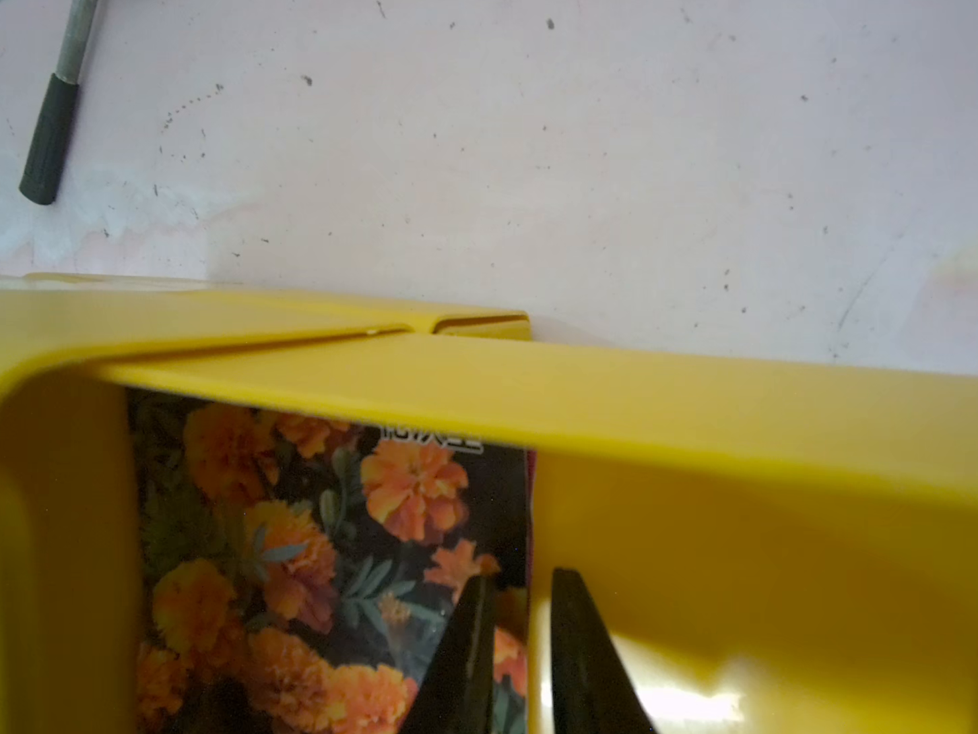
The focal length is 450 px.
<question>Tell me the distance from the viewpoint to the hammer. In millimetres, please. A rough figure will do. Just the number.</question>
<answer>291</answer>
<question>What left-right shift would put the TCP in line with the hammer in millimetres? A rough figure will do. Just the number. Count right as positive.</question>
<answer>-310</answer>
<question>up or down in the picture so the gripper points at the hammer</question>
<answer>up</answer>
